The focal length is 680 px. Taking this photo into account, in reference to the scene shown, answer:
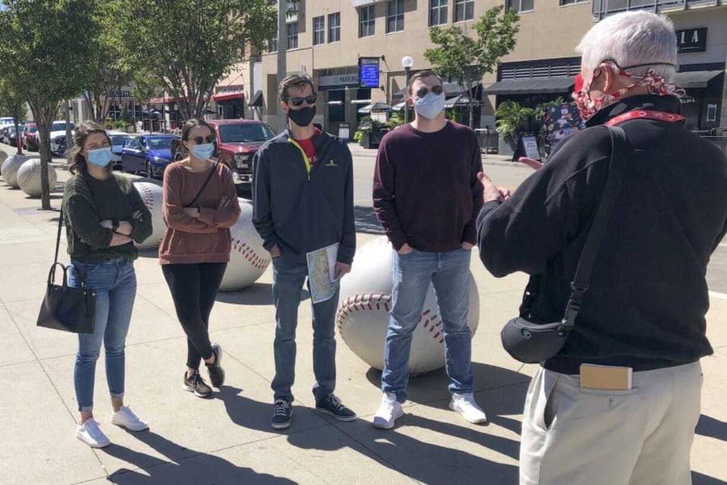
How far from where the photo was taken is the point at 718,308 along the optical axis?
688cm

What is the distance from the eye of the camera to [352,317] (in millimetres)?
4934

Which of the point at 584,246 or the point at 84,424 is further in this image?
the point at 84,424

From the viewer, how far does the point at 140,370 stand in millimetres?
5137

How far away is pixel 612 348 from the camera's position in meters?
2.00

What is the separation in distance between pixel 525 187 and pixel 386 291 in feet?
9.55

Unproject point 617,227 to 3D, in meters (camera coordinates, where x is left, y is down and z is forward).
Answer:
(-0.73, -0.04, 1.96)

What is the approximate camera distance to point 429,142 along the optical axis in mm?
4062

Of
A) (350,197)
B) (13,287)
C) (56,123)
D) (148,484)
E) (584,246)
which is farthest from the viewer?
(56,123)

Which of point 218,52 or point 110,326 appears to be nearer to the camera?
point 110,326

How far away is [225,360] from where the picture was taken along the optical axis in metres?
5.39

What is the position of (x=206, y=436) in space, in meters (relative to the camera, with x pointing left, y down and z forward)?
(0.94, 1.16, 4.09)

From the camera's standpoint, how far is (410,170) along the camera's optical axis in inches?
159

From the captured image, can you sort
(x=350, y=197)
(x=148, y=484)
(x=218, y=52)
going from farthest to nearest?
(x=218, y=52), (x=350, y=197), (x=148, y=484)

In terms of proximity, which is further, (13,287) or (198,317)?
(13,287)

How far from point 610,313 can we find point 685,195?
403 mm

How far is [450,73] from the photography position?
107 feet

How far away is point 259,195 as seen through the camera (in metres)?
4.21

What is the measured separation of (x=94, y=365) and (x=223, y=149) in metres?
13.0

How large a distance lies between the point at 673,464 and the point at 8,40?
578 inches

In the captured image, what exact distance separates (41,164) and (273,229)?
12.5 metres

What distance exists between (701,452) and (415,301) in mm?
1839

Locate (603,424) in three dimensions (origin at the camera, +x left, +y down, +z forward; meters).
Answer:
(-0.70, 0.53, 1.99)
